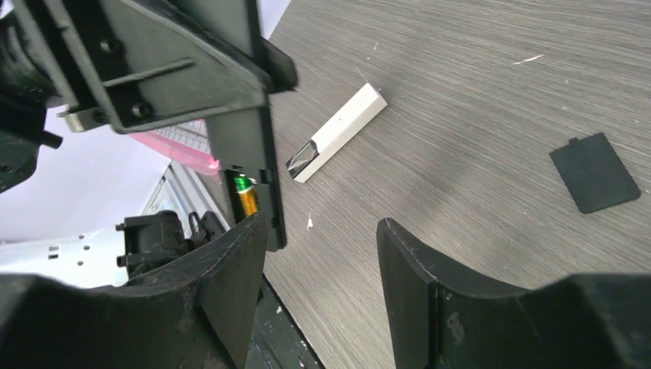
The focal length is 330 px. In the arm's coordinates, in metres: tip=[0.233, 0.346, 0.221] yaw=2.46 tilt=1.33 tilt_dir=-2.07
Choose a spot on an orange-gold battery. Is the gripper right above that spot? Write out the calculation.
Orange-gold battery: at (245, 187)
Spot straight below the gripper: (461, 272)
Error right in the image ≈ -0.043 m
Error up in the image ≈ 0.024 m
Image right, in the arm's axes = (cos(yaw), sin(yaw)) = (cos(2.46), sin(2.46)) = (-0.777, 0.630)
Image up, in the arm's axes = (-sin(yaw), cos(yaw)) = (-0.630, -0.777)
Move = error right × image right + error up × image up = -0.043 × (-0.777, 0.630) + 0.024 × (-0.630, -0.777) = (0.018, -0.046) m
Target = tip + move = (0.233, 0.346) + (0.018, -0.046) = (0.251, 0.300) m
Distance to move = √(0.018² + (-0.046)²) = 0.049 m
Lined up (within 0.02 m)? 0.049 ≥ 0.02, so no
